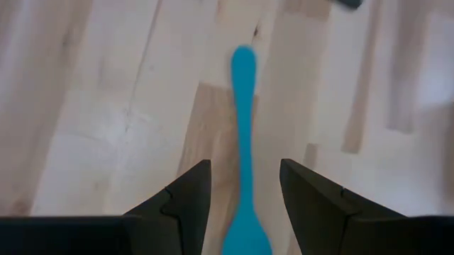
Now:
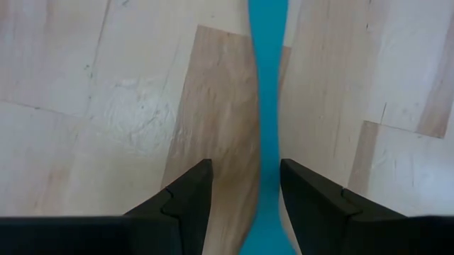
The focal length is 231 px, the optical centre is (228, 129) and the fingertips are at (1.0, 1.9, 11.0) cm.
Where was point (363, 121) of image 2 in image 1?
[307, 143]
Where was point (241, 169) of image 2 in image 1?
[227, 177]
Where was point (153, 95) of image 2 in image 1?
[168, 127]
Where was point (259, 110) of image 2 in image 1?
[238, 137]
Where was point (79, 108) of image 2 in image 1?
[117, 136]
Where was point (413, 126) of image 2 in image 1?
[339, 146]
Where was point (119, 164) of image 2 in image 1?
[144, 176]
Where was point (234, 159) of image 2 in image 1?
[222, 170]
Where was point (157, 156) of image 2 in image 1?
[170, 169]
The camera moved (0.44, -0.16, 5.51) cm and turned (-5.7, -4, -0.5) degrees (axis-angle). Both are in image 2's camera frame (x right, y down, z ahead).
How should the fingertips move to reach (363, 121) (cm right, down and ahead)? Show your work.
In image 1: (307, 143)
Lens distortion: small
Corrected for the turn = (307, 143) rotated by (5.7, 4, 0.5) degrees = (325, 121)
Shift in x = 325 − 363 = -38 px
Pixels from centre = 325 − 228 = 97 px
Depth = (focal length × move right − pixels from centre × move ahead) ÷ shift = (231 × 0.44 − 97 × 5.51) ÷ (-38) = (101.64 − 534.47) ÷ (-38) = -432.83 ÷ (-38) = 11.4 cm
Right of the camera = (x − centre x) × depth ÷ focal length = (363 − 228) × 11.4 ÷ 231 = 6.7 cm
Down from the camera = (y − centre y) × depth ÷ focal length = (121 − 129) × 11.4 ÷ 231 = -0.4 cm
Offset = (right, down, depth) − fingertips = (6.7, -0.4, 11.4) − (1.0, 1.9, 11.0) = (5.7, -2.3, 0.4) cm
If I closed now, would that point be between the fingertips? no
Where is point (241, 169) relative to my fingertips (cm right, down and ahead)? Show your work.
In image 1: (227, 177)
Lens distortion: small
Corrected for the turn = (227, 177) rotated by (5.7, 4, 0.5) degrees = (243, 154)
Shift in y = 154 − 169 = -15 px
Pixels from centre = 154 − 129 = 25 px
Depth = (focal length × move down − pixels from centre × move ahead) ÷ shift = (231 × (-0.16) − 25 × 5.51) ÷ (-15) = (-36.96 − 137.75) ÷ (-15) = -174.71 ÷ (-15) = 11.6 cm
Right of the camera = (x − centre x) × depth ÷ focal length = (241 − 228) × 11.6 ÷ 231 = 0.7 cm
Down from the camera = (y − centre y) × depth ÷ focal length = (169 − 129) × 11.6 ÷ 231 = 2.0 cm
Offset = (right, down, depth) − fingertips = (0.7, 2.0, 11.6) − (1.0, 1.9, 11.0) = (-0.3, 0.1, 0.6) cm
If I closed now, would that point be between the fingertips? maybe
